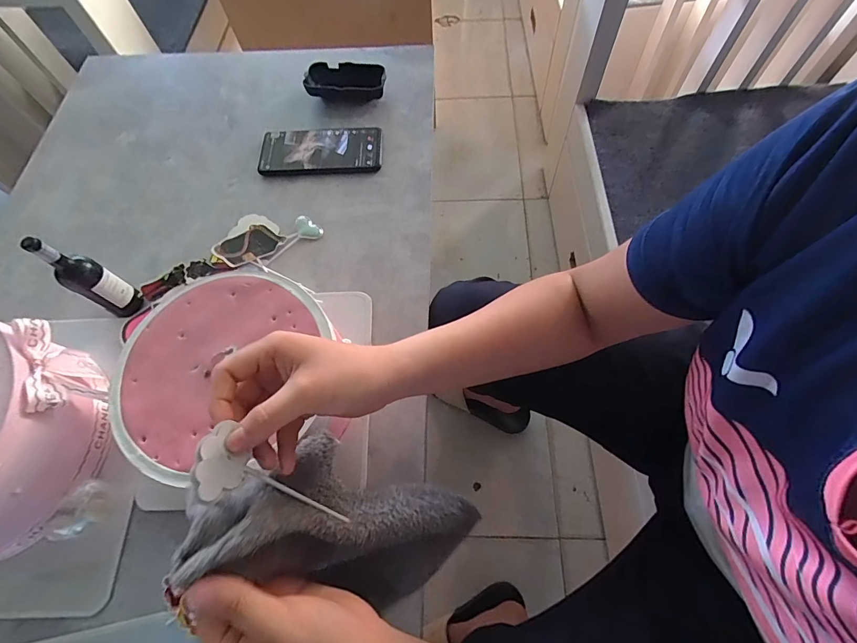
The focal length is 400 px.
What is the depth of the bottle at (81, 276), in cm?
39.5
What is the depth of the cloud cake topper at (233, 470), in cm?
24.2
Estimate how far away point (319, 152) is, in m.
0.52
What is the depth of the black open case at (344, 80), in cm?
56.1
